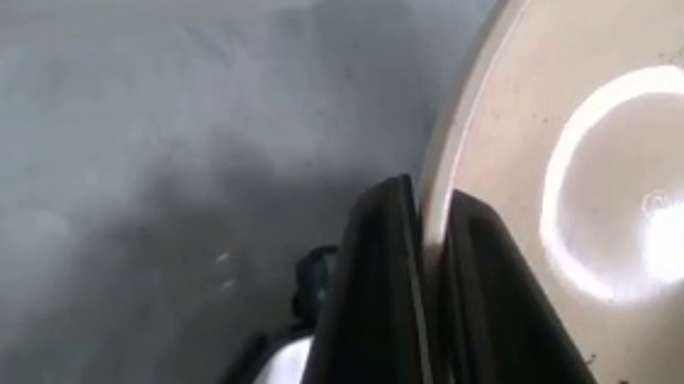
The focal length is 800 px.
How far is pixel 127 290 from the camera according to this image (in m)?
0.708

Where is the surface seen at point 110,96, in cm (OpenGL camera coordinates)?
(-19.6, 8.1, -69.1)

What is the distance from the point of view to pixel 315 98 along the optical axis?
28.88 inches

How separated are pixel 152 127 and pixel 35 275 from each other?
163mm

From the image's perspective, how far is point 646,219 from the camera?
17.3 cm

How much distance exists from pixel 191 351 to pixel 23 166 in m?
0.217

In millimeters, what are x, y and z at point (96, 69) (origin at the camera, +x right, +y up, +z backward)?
(-208, 104, -688)

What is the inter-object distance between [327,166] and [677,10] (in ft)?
1.962

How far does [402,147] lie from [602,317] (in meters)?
0.603

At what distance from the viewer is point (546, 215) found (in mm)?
169

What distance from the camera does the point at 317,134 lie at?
74.2 cm

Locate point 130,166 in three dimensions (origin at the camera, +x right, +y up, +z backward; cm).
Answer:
(-18.4, 2.2, -70.2)

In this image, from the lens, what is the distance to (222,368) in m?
0.729

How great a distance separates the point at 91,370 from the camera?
2.303 ft

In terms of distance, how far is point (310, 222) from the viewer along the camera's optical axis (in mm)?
750

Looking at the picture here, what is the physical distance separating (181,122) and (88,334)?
20.4 cm

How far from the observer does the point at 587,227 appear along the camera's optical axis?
0.171 metres
